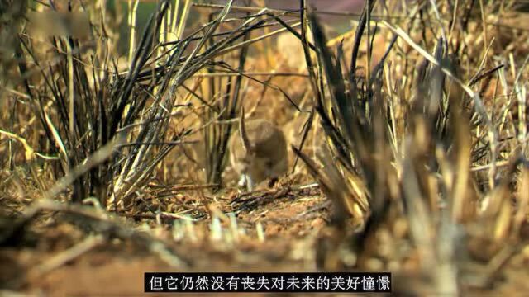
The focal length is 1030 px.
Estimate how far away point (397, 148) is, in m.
0.585
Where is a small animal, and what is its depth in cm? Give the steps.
Pixel: (258, 152)
Edges: (243, 109), (260, 181)
Apparent span = sqrt((260 - 243)^2 + (181 - 109)^2) = 74 px
Real span ≈ 6.5 cm
Depth = focal length * real span / apparent span = 1030 * 6.5 / 74 = 90.5 cm
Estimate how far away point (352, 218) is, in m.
0.537
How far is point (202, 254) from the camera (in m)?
0.489
